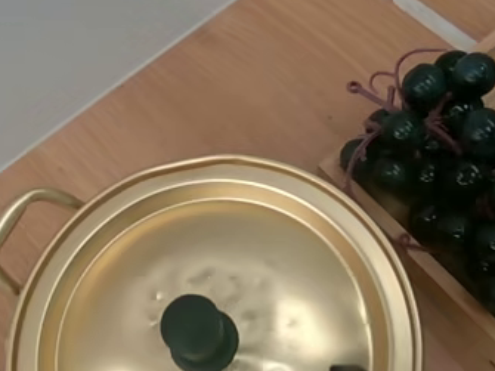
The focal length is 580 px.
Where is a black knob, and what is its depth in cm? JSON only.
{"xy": [198, 333], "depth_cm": 20.8}
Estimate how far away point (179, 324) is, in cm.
21.0
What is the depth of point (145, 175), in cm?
26.3
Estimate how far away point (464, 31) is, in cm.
35.4
